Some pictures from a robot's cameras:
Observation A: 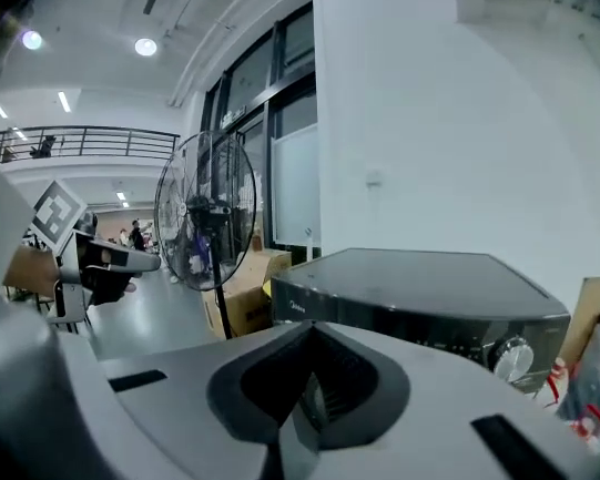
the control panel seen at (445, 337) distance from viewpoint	156mm
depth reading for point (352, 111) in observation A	933mm
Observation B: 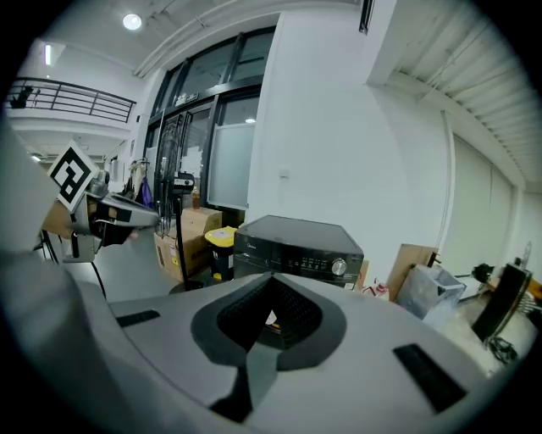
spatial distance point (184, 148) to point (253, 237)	2543mm
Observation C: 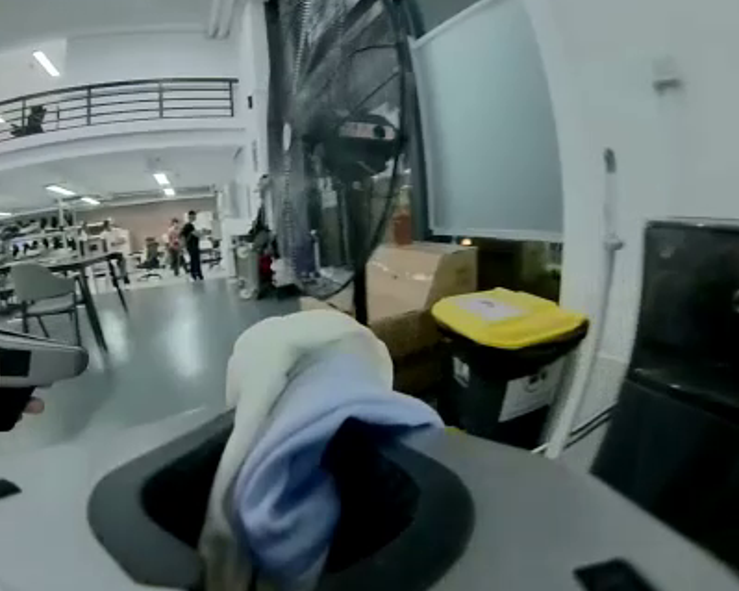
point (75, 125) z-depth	2576mm
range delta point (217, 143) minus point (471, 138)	2635mm
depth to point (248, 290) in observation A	1261mm
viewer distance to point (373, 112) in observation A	847mm
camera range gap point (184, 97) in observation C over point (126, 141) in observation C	504mm
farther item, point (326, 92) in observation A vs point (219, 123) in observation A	point (219, 123) in observation A
